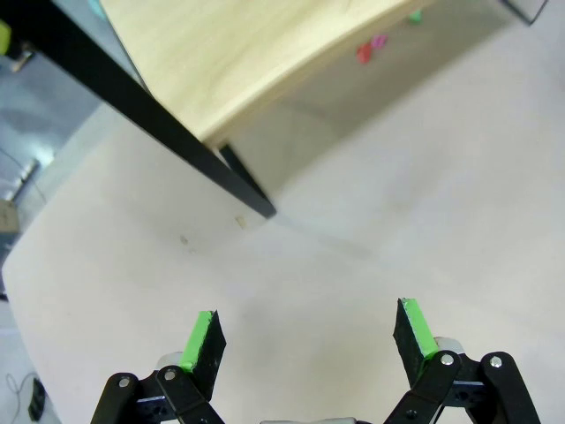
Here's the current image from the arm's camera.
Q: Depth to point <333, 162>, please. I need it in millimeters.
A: 284 mm
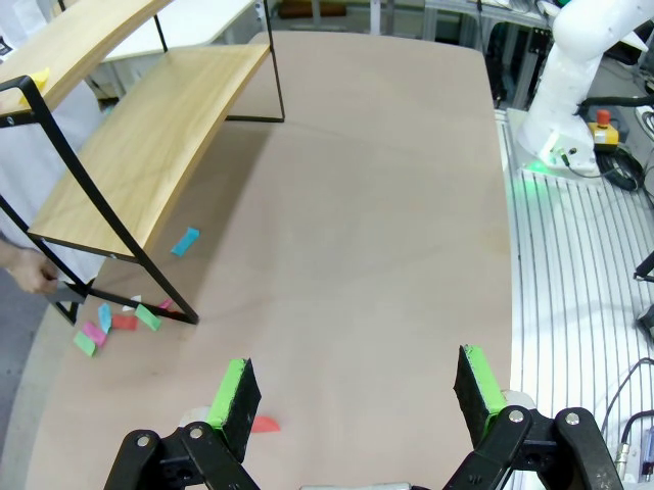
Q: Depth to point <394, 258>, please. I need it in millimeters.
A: 488 mm
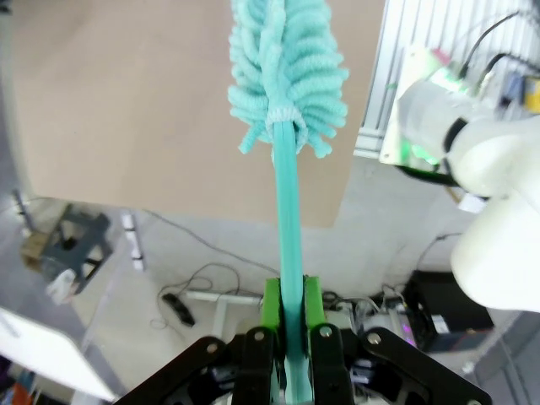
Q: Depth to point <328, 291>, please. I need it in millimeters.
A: 1878 mm
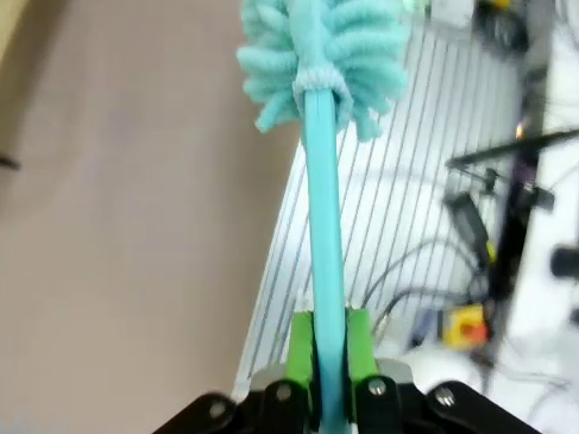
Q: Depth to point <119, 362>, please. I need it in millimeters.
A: 578 mm
